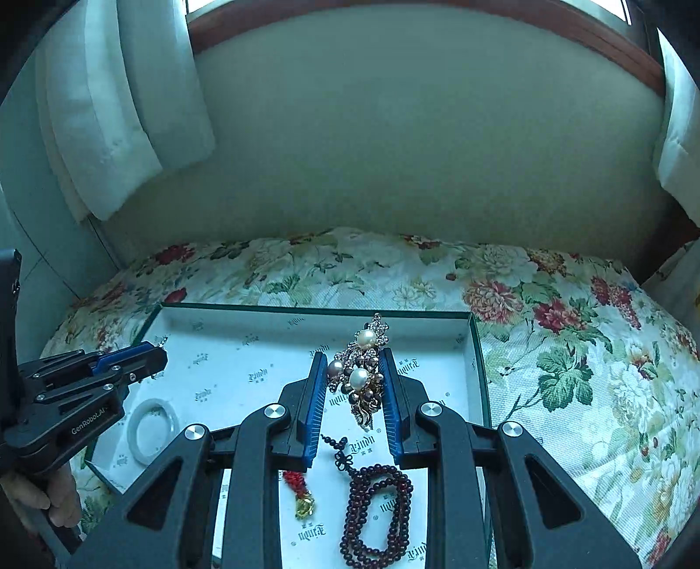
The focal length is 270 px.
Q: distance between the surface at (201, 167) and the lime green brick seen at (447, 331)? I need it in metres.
I don't see the lime green brick anywhere in the frame.
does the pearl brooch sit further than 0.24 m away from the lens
no
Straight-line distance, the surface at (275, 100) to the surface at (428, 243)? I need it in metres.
~0.306 m
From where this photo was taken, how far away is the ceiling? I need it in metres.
I don't see any ceiling in this image.
